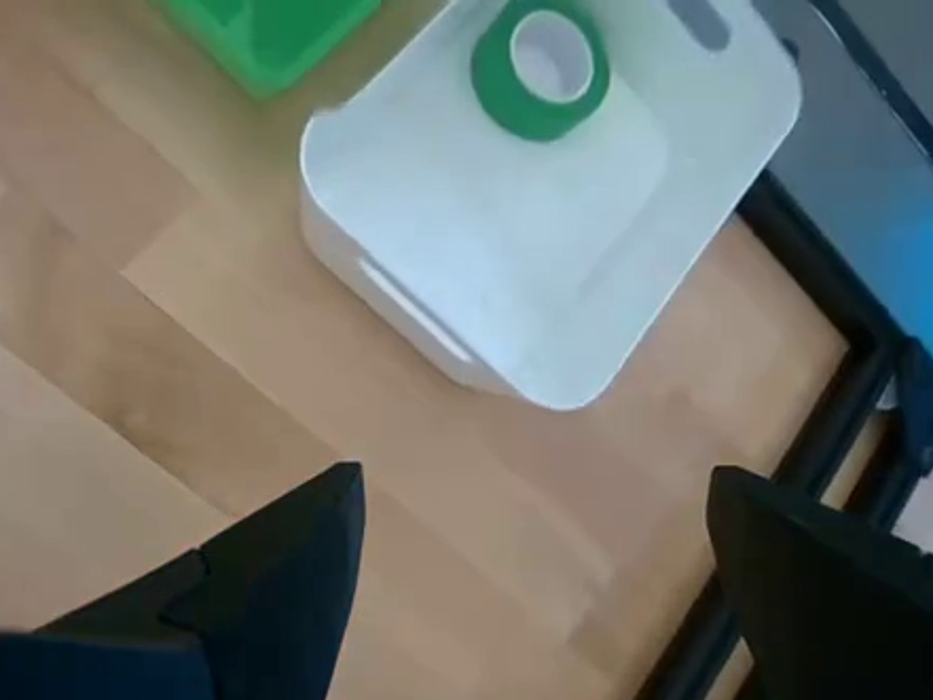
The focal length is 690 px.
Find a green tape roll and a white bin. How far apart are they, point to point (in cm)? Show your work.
Green tape roll: pixel (540, 62), depth ≈ 31.8 cm
White bin: pixel (517, 244), depth ≈ 33.0 cm
Gap across the image ≈ 8.3 cm
Depth gap = 33.0 − 31.8 = 1.2 cm
Straight-line distance = √(gap across the image² + depth gap²) = √(8.3² + 1.2²) = 8.4 cm
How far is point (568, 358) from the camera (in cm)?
30.6
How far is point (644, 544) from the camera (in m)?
0.353
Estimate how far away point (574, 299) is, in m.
0.338
